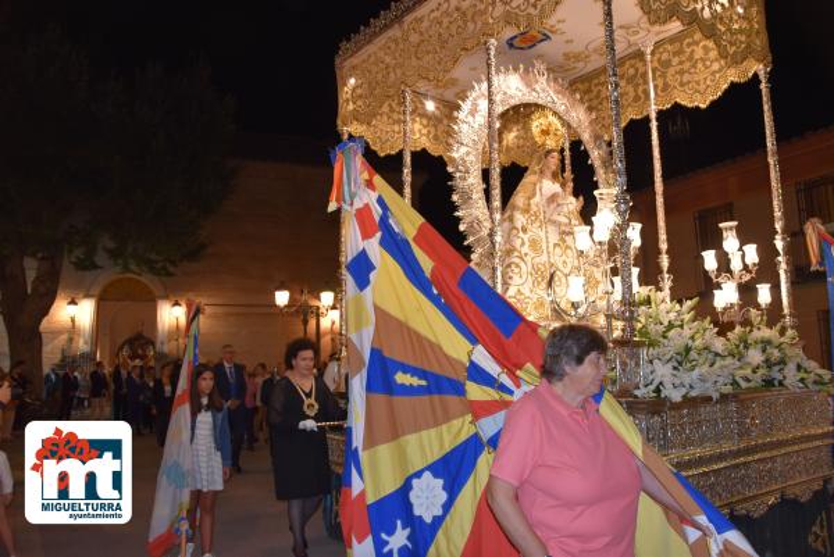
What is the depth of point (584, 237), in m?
6.246
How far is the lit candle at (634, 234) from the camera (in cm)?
689.5
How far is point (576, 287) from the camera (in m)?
5.500
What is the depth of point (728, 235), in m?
7.496
